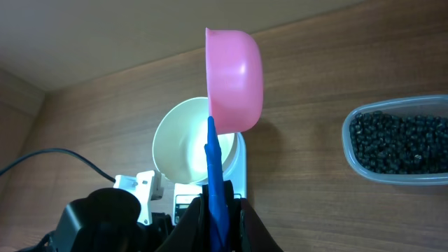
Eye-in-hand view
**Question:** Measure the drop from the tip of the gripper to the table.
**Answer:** 0.338 metres.

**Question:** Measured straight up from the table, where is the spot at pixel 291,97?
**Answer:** 0.000 metres.

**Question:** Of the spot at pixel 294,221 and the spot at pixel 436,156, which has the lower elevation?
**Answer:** The spot at pixel 294,221.

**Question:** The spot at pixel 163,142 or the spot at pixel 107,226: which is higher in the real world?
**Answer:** The spot at pixel 107,226.

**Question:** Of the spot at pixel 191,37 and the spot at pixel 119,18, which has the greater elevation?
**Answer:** The spot at pixel 119,18.

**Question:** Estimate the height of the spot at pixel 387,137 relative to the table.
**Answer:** 0.062 metres.

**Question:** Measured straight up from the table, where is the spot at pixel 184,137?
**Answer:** 0.052 metres.

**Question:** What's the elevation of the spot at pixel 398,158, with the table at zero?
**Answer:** 0.057 metres.

